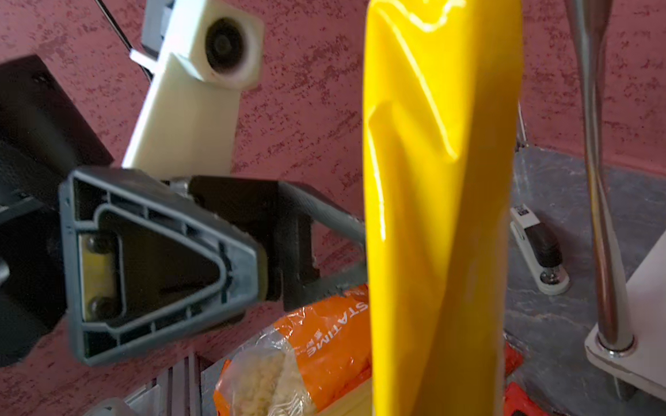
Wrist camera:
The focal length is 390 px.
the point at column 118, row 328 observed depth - 137 millimeters
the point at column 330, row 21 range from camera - 623 millimeters
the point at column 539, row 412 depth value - 311 millimeters
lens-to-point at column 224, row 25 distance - 180 millimeters
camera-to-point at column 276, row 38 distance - 605 millimeters
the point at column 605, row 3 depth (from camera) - 181 millimeters
